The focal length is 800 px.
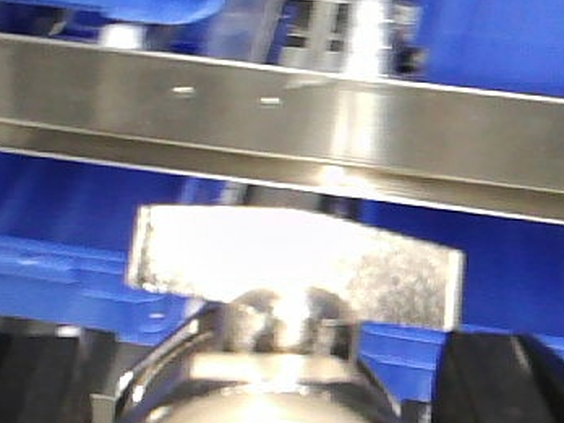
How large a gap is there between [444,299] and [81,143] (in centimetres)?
45.8

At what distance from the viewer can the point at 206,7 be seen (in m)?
0.553

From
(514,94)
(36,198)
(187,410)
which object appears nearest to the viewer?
(187,410)

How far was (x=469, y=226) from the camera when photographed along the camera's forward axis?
0.941 metres

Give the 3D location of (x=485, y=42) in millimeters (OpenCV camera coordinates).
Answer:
(122, -102, 483)

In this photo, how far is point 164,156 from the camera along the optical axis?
53.8cm

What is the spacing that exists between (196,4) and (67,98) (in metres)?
0.110

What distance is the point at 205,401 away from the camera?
0.096 meters

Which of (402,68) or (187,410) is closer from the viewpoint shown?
(187,410)

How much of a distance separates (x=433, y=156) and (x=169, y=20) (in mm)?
203

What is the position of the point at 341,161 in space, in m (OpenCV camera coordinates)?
(0.038, -0.032, 0.508)

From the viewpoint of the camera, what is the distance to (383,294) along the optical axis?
4.33 inches

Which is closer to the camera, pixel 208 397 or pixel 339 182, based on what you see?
pixel 208 397

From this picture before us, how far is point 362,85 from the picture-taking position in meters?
0.479

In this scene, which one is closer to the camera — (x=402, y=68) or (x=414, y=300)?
(x=414, y=300)

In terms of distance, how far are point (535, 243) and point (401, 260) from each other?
0.942 m

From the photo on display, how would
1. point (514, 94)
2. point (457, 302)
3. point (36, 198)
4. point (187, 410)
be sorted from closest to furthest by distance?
point (187, 410) < point (457, 302) < point (514, 94) < point (36, 198)

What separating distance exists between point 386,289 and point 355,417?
0.067 feet

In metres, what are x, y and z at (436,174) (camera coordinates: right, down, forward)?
(0.095, -0.023, 0.496)

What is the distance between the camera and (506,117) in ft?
1.583

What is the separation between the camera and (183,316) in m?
0.836

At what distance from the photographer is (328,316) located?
0.365ft

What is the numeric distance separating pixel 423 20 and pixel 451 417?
42.0 centimetres
